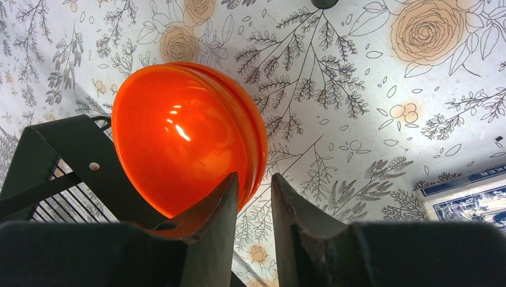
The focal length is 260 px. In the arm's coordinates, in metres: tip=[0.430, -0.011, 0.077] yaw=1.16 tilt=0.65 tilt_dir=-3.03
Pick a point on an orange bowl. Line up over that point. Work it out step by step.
Orange bowl: pixel (190, 134)
Where the gripper would land: (261, 170)
Error right in the picture ≈ -0.065 m
Error up in the picture ≈ 0.011 m
Picture right, in the arm's axes = (cos(yaw), sin(yaw)) = (cos(1.16), sin(1.16)) = (0.399, 0.917)
Picture up, in the arm's axes = (-sin(yaw), cos(yaw)) = (-0.917, 0.399)
Move = error right × picture right + error up × picture up = -0.065 × (0.399, 0.917) + 0.011 × (-0.917, 0.399) = (-0.036, -0.055) m
New position = tip + move = (0.430, -0.011) + (-0.036, -0.055) = (0.394, -0.066) m
Distance to move = √((-0.036)² + (-0.055)²) = 0.066 m
Lined up to begin with (within 0.02 m)? 0.066 ≥ 0.02, so no
